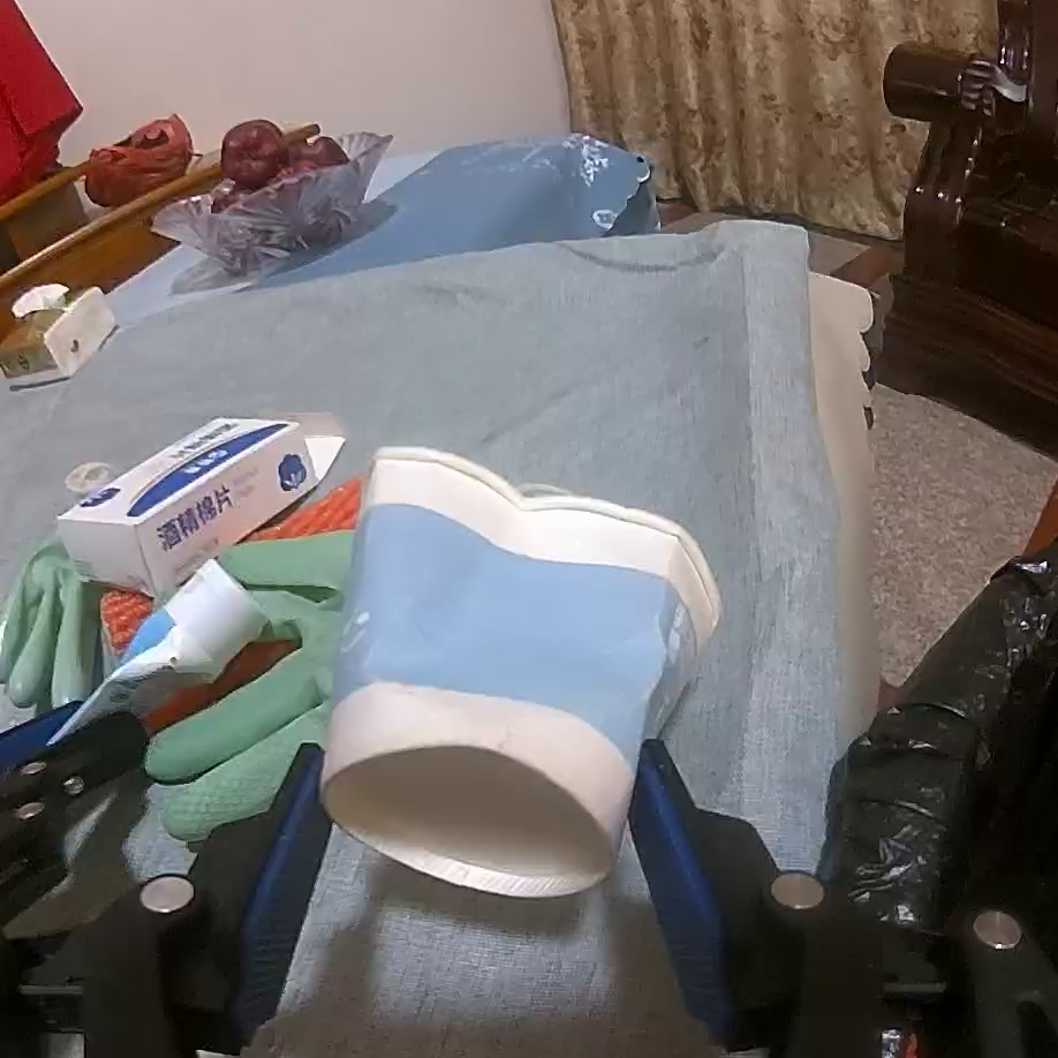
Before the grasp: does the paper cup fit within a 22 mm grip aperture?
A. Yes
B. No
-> B
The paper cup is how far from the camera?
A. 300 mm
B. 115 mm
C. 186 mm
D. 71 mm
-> B
